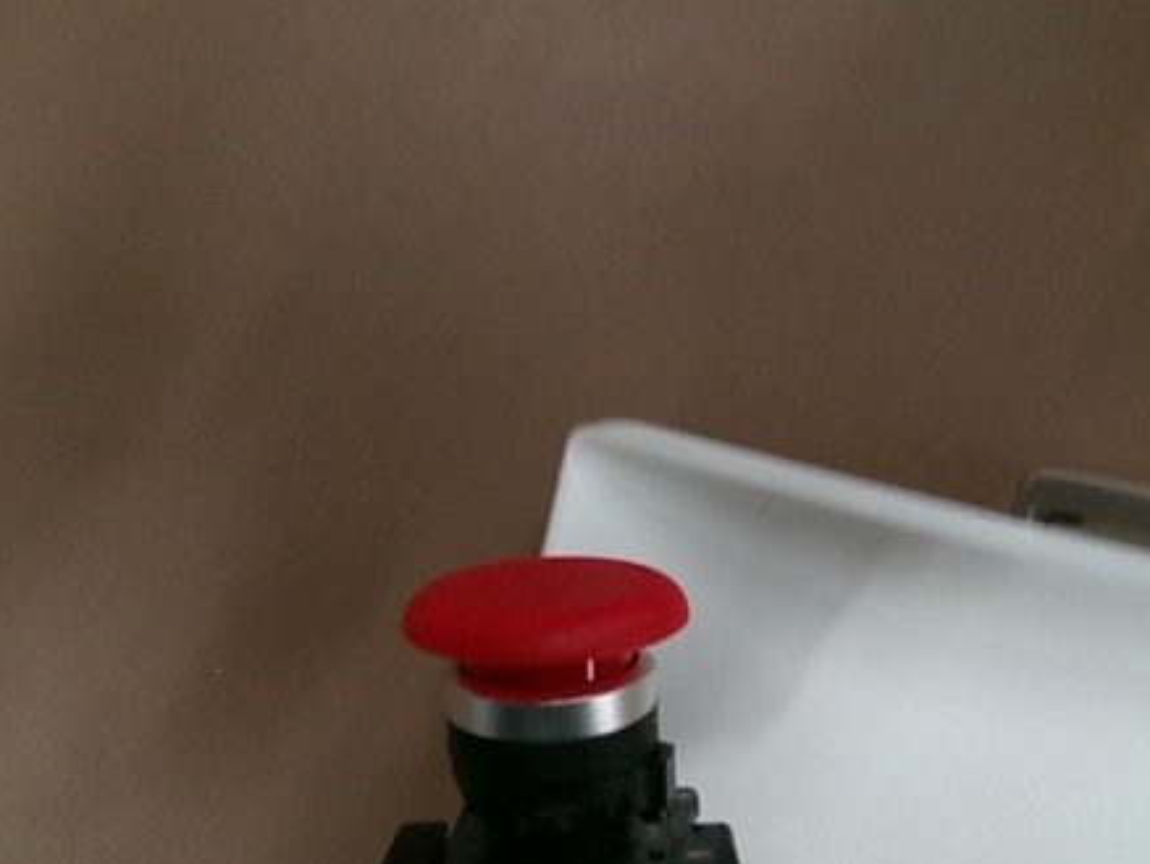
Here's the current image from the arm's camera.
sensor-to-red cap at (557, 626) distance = 128 mm
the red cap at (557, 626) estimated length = 36 mm
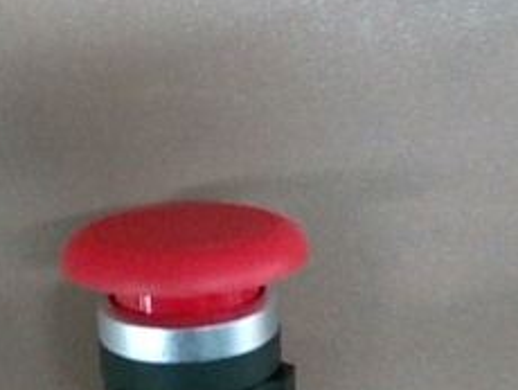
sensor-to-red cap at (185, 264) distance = 127 mm
